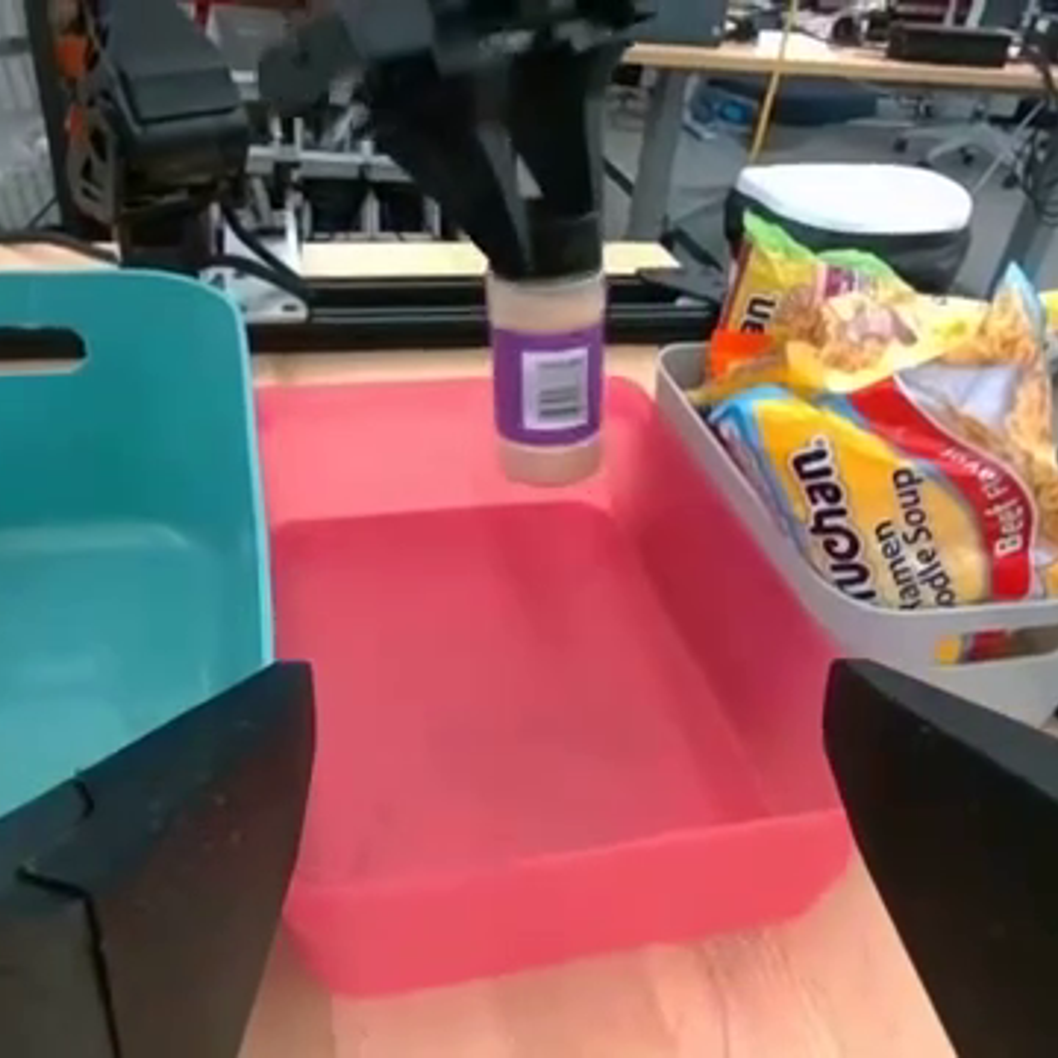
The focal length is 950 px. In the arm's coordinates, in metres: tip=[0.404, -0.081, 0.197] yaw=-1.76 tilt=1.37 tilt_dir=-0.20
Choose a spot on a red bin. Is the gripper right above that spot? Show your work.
Red bin: pixel (530, 736)
Where the gripper would land: below the picture
Gap right in the picture: about 0.020 m
Gap up in the picture: about 0.181 m
Picture right, in the arm's axes = (cos(yaw), sin(yaw)) = (cos(-1.76), sin(-1.76)) = (-0.188, -0.982)
Picture up, in the arm's axes = (-sin(yaw), cos(yaw)) = (0.982, -0.188)
Move = gap right * picture right + gap up * picture up = 0.020 * (-0.188, -0.982) + 0.181 * (0.982, -0.188) = (0.174, -0.054) m
Goal = tip + move = (0.404, -0.081) + (0.174, -0.054) = (0.578, -0.135) m
Distance to move = sqrt(0.174^2 + (-0.054)^2) = 0.182 m
Lined up (within 0.02 m)? 0.182 >= 0.02, so no
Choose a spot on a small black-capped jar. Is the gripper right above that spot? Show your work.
Small black-capped jar: pixel (551, 386)
Where the gripper would land: below the picture
Gap right in the picture: about 0.023 m
Gap up in the picture: about 0.261 m
Picture right, in the arm's axes = (cos(yaw), sin(yaw)) = (cos(-1.76), sin(-1.76)) = (-0.188, -0.982)
Picture up, in the arm's axes = (-sin(yaw), cos(yaw)) = (0.982, -0.188)
Move = gap right * picture right + gap up * picture up = 0.023 * (-0.188, -0.982) + 0.261 * (0.982, -0.188) = (0.252, -0.072) m
Goal = tip + move = (0.404, -0.081) + (0.252, -0.072) = (0.656, -0.153) m
Distance to move = sqrt(0.252^2 + (-0.072)^2) = 0.262 m
Lined up (within 0.02 m)? 0.262 >= 0.02, so no
